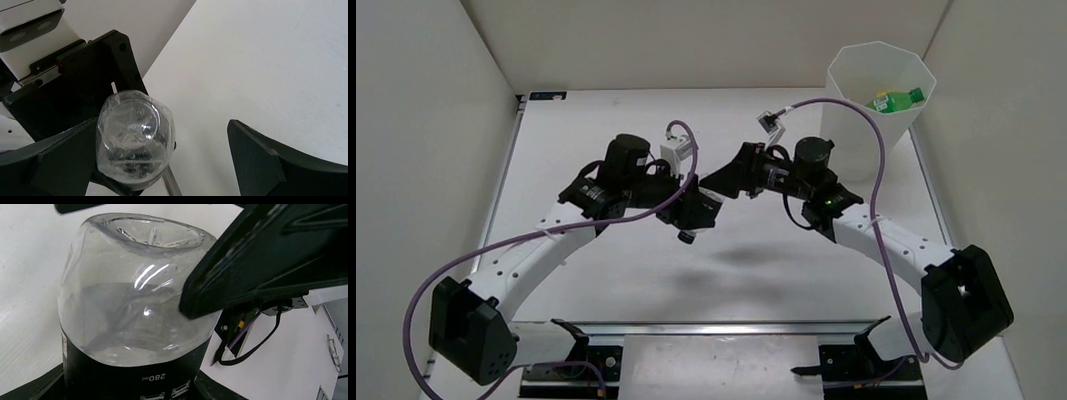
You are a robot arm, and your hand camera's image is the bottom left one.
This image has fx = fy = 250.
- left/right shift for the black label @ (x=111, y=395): Left: 0.4 cm
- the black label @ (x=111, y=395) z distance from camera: 9.6 cm
